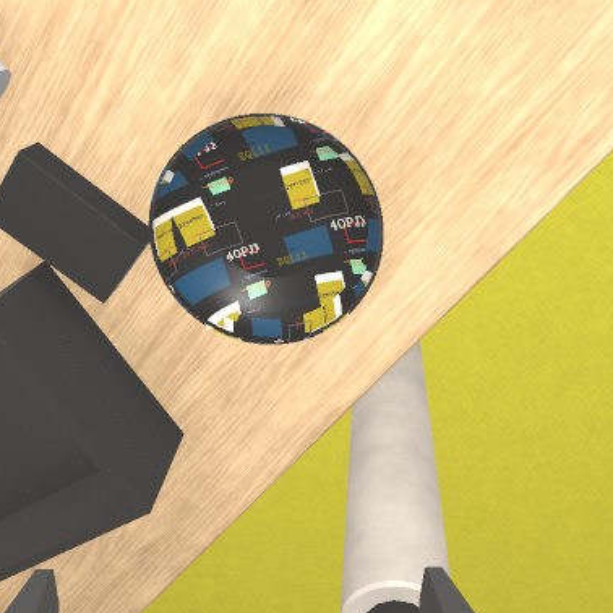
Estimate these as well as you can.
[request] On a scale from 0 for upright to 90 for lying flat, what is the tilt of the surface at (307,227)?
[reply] 90°
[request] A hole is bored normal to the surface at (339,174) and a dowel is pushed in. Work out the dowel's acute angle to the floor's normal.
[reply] 35°
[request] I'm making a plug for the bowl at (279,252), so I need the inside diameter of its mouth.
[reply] 13.1 cm
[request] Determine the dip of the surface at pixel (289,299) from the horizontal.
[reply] 32°
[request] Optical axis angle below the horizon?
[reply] 66°
